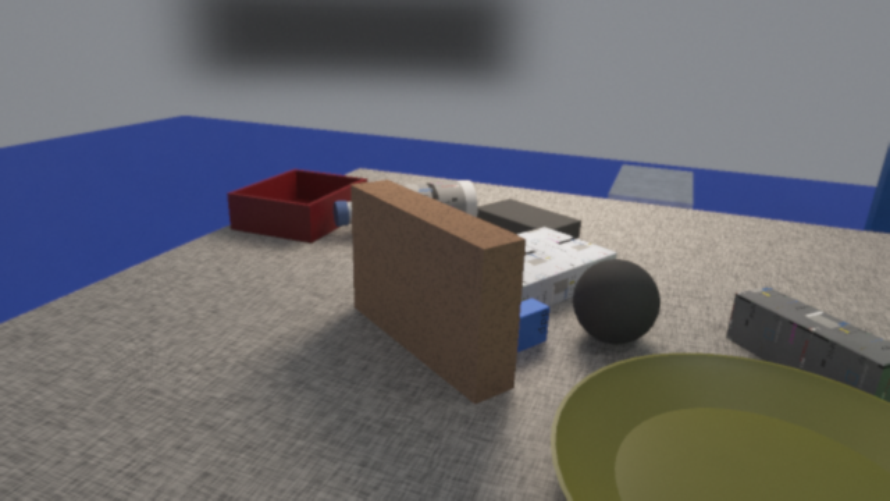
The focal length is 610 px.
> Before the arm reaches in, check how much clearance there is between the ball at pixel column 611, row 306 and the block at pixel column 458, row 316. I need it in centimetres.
around 8.3 cm
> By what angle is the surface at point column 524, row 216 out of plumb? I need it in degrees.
around 89°
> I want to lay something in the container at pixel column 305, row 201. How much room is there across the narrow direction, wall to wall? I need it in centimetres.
around 10.4 cm
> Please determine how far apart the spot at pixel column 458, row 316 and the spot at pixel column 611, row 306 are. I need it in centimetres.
around 13.0 cm
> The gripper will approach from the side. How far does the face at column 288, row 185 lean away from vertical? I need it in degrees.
around 0°
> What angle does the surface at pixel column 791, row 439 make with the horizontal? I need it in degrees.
around 0°
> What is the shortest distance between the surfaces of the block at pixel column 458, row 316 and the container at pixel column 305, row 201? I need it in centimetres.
around 17.3 cm
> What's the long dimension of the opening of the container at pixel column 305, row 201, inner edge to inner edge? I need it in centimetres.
around 13.1 cm
